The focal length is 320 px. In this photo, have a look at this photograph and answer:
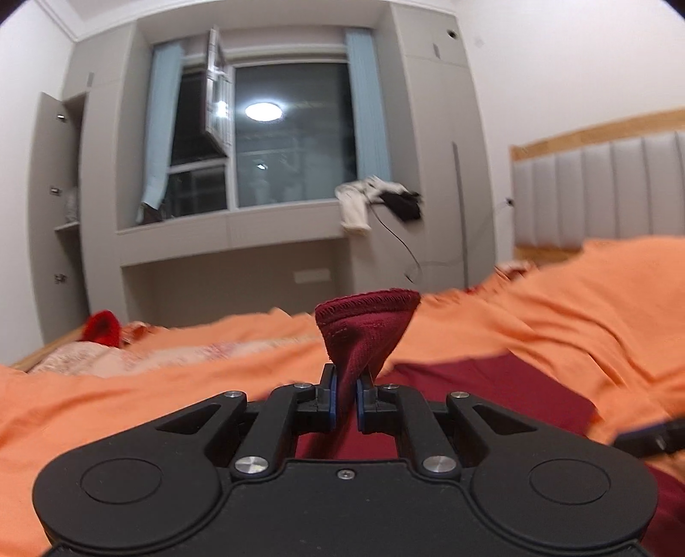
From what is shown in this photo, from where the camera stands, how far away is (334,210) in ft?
5.802

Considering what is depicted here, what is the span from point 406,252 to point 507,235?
2.279 ft

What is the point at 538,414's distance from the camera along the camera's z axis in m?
0.284

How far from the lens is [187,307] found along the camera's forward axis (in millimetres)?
2116

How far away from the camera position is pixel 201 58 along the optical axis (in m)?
1.858

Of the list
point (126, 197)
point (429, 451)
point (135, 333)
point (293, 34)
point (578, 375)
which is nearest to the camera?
point (429, 451)

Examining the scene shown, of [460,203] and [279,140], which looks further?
[279,140]

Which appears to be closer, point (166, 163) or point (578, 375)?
point (578, 375)

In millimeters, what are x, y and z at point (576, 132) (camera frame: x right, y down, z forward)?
(997, -762, 1032)

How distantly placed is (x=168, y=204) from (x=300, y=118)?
1.332 meters

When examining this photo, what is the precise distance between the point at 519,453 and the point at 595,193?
1375mm

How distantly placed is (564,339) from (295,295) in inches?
79.53

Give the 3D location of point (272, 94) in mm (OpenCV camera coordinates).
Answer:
(-702, -1803, 2307)

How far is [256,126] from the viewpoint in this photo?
7.653 feet

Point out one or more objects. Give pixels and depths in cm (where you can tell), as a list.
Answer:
- window ledge [231,223]
- padded headboard [600,189]: 93.2 cm

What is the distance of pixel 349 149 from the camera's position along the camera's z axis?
2.598m

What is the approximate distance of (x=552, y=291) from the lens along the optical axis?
574mm

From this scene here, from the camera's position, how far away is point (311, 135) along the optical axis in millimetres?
2487
